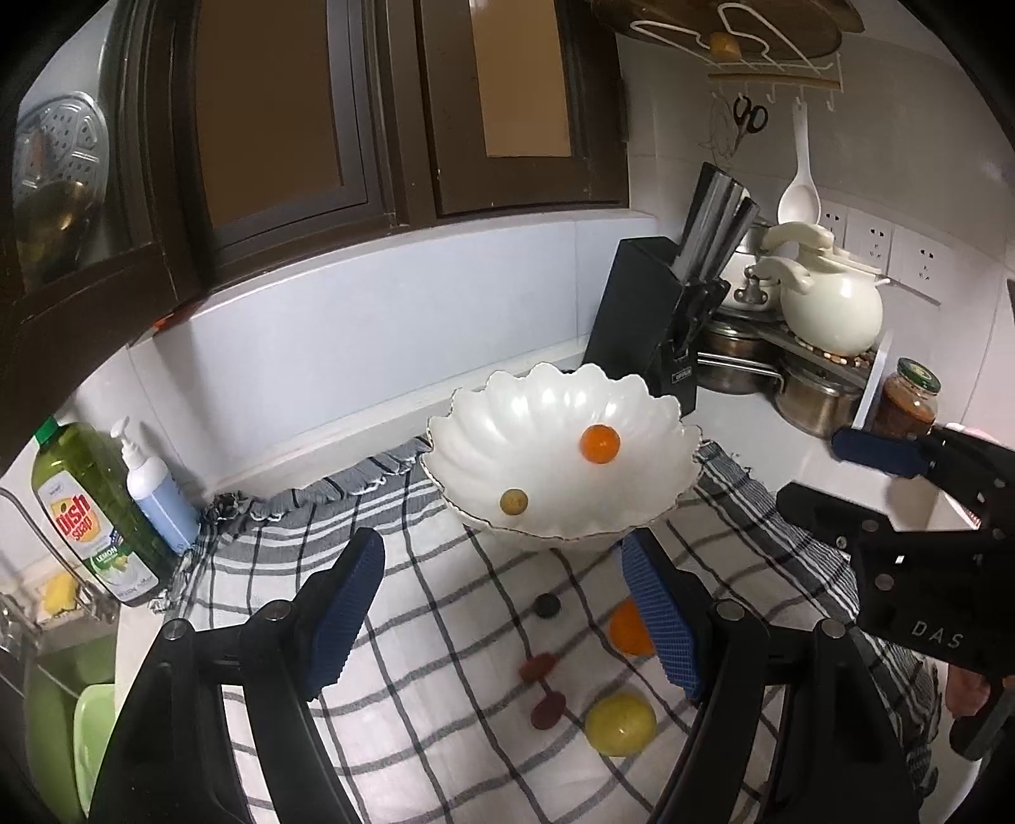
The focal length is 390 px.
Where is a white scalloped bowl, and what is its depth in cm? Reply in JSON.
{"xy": [512, 433], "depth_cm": 48.0}
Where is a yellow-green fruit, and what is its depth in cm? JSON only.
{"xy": [622, 722], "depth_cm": 18.4}
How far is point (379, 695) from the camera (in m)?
0.243
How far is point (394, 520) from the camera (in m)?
0.397
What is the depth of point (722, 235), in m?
0.328
